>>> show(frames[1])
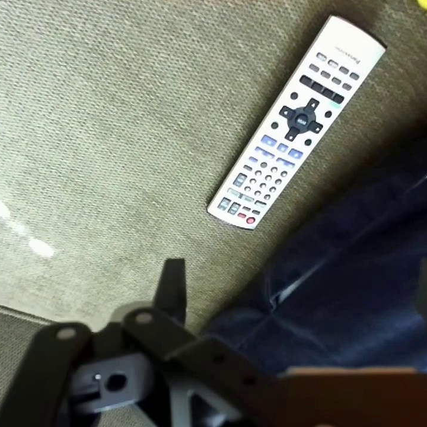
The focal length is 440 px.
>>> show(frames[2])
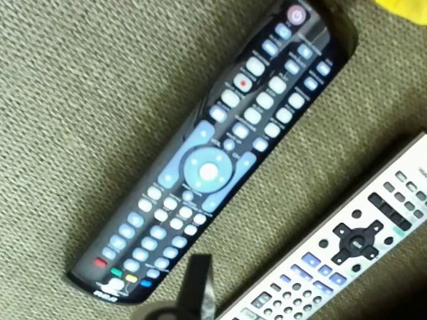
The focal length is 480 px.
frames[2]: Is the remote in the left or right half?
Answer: right
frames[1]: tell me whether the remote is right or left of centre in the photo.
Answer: right
